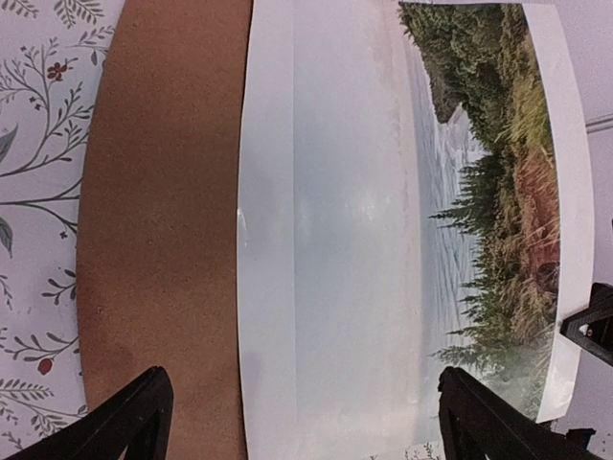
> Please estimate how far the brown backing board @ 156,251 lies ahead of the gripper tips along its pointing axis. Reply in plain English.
The along-axis distance from the fingertips to the brown backing board @ 156,251 works out to 8.5 cm.
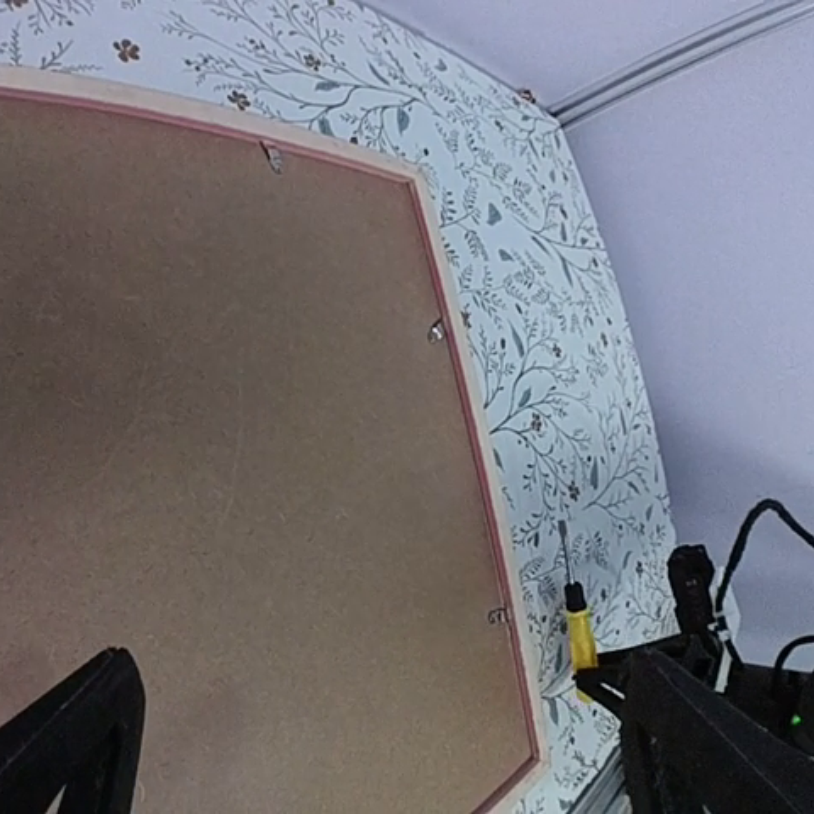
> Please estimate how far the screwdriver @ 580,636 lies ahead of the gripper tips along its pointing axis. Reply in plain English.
The along-axis distance from the fingertips to the screwdriver @ 580,636 works out to 19.9 cm.
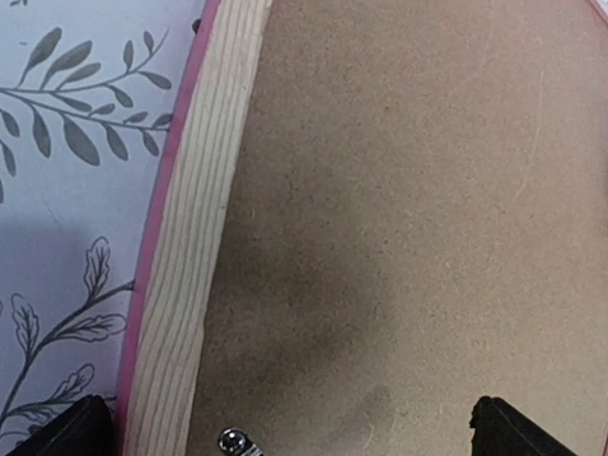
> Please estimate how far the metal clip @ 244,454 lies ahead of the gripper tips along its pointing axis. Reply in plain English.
The along-axis distance from the fingertips to the metal clip @ 244,454 works out to 0.6 cm.
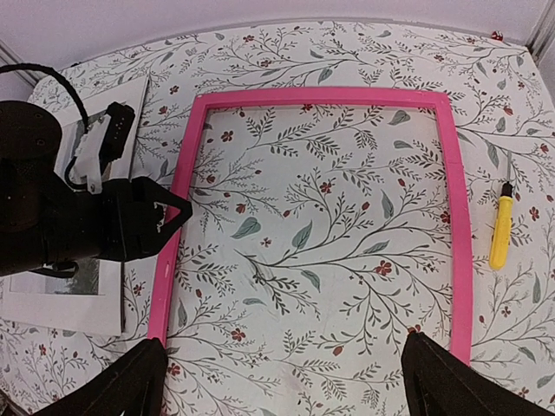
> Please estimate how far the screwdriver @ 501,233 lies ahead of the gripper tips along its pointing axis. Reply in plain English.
The along-axis distance from the fingertips to the screwdriver @ 501,233 works out to 15.2 cm.
